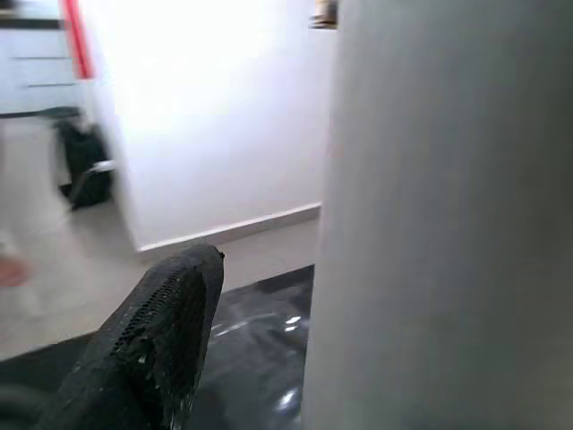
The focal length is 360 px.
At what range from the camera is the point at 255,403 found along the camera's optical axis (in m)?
0.188

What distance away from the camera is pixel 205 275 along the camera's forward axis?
0.281ft

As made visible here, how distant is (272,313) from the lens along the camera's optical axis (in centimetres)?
24.4

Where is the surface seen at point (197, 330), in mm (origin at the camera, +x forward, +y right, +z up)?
(78, -20, -25)

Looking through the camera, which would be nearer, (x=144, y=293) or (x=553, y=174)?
(x=553, y=174)

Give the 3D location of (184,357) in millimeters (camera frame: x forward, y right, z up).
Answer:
(72, -21, -28)

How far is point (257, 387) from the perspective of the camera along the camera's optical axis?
0.196 meters

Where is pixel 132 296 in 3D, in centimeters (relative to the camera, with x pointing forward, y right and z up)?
(7.1, -3.1, -1.6)

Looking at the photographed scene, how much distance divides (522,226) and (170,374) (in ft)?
0.204

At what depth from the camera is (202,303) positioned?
0.083 metres

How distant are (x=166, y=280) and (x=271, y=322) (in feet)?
0.569

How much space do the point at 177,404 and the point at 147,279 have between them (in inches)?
0.99

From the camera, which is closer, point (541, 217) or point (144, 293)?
point (541, 217)

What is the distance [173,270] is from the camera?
0.254ft

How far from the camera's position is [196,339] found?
0.253 ft

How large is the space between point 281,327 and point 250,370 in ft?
0.120

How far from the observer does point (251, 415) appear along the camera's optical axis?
0.599 feet

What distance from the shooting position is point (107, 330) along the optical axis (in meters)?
0.065

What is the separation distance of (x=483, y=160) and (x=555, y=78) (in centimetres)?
1.0
